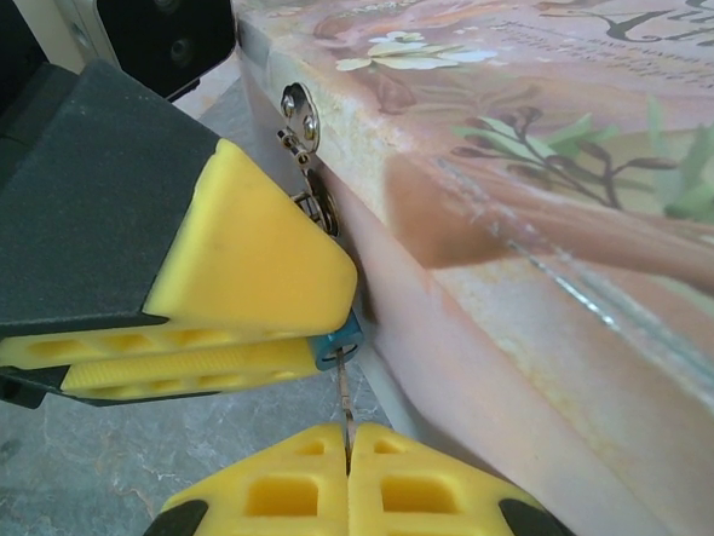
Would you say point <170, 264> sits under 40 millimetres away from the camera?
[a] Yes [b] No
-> b
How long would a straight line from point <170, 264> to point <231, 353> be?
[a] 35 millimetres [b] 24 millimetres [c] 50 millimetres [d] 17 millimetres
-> a
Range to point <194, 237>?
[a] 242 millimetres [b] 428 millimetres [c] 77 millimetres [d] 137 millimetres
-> c
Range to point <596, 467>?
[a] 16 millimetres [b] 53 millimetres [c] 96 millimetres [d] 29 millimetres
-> b
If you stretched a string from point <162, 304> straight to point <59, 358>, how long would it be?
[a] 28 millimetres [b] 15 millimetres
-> a
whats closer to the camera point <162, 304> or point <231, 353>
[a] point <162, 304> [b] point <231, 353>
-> a
